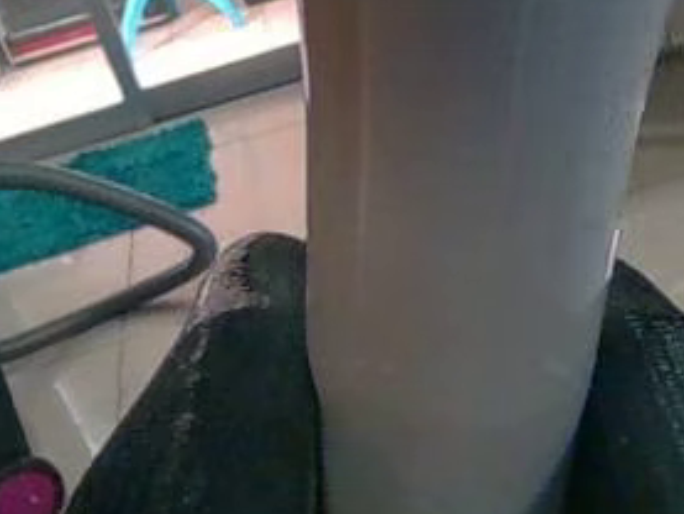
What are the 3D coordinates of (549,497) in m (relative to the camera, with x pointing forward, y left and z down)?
(0.072, -0.014, 0.017)

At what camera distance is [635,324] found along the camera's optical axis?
0.235 ft

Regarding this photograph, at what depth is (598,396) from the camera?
6.8cm

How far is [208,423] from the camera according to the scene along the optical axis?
0.208 ft

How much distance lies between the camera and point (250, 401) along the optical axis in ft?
0.215

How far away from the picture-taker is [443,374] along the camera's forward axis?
0.208ft

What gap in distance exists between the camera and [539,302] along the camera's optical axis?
0.061 m

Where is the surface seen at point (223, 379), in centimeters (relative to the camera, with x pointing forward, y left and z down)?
(6.7, 0.8, 0.8)

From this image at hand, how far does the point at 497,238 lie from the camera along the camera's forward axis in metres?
0.058

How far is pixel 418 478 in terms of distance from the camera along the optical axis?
69mm

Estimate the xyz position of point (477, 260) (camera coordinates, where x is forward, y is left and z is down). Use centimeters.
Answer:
(5.9, -0.8, 0.0)

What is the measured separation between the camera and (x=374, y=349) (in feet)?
0.211
